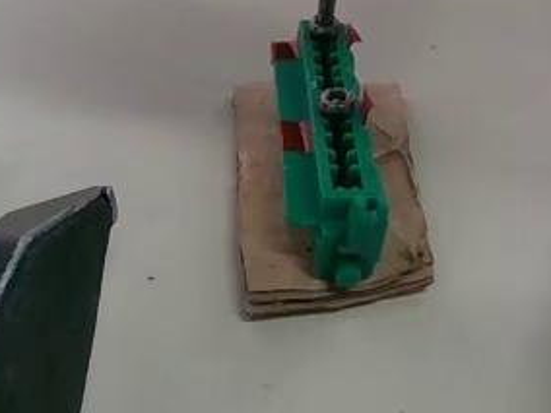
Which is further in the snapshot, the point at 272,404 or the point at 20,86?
the point at 20,86

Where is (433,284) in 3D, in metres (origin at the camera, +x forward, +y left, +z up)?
(0.110, -0.023, -0.011)

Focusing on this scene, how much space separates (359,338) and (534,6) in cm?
9.6

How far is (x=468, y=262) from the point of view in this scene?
113 millimetres

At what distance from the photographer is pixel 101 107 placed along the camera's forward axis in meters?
0.139

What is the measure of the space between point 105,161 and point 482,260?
6.3 cm

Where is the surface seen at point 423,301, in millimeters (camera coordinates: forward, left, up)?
(108, -21, -13)

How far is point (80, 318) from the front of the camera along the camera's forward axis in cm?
9.2

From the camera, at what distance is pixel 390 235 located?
111 millimetres

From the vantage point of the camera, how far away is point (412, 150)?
0.130 metres

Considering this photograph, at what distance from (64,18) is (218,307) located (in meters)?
0.081

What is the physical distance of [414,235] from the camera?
0.111m

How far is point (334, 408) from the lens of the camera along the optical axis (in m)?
0.097

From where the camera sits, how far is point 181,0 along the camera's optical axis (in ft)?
0.537

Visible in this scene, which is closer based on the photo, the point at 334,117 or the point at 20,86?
the point at 334,117

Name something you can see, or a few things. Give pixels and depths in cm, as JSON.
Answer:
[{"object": "small green-and-brown block", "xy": [332, 156], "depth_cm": 10.6}]

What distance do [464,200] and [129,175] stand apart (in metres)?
0.054
